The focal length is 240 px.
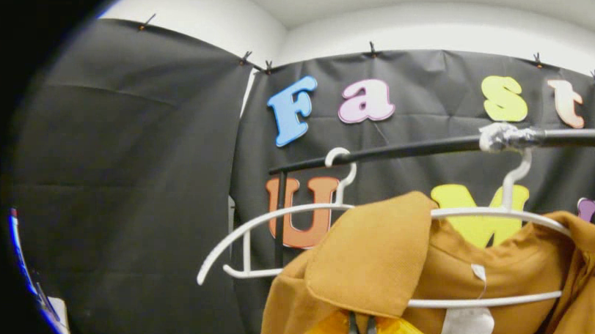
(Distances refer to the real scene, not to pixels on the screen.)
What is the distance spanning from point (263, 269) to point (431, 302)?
83.5cm

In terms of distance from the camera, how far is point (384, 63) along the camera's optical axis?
32.69 inches

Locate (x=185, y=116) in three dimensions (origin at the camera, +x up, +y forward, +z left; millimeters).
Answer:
(238, 855, 460)

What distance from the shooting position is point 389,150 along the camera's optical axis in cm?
23.7

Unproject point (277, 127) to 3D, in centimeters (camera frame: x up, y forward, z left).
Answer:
(19.3, 99.5, 9.0)

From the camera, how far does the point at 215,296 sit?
778 millimetres

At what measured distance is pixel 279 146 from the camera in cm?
95.7

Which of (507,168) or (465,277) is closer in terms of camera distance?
(465,277)

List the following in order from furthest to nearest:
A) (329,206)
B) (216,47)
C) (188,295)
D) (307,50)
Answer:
(307,50) → (216,47) → (188,295) → (329,206)

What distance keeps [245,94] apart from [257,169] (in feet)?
1.461

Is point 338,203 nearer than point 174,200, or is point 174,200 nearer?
point 338,203

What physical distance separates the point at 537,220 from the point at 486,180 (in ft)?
1.802

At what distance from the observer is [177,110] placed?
0.828 meters

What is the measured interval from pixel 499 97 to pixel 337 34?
4.206ft

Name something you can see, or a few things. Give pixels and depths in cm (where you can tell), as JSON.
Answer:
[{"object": "brown shirt", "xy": [483, 264], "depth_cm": 12.4}, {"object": "empty white hanger", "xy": [260, 220]}, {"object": "black rail", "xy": [409, 146], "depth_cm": 21.7}]

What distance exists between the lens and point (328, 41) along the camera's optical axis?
4.828 feet

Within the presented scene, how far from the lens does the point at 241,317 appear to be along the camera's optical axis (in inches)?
32.99

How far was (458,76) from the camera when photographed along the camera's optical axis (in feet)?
2.165
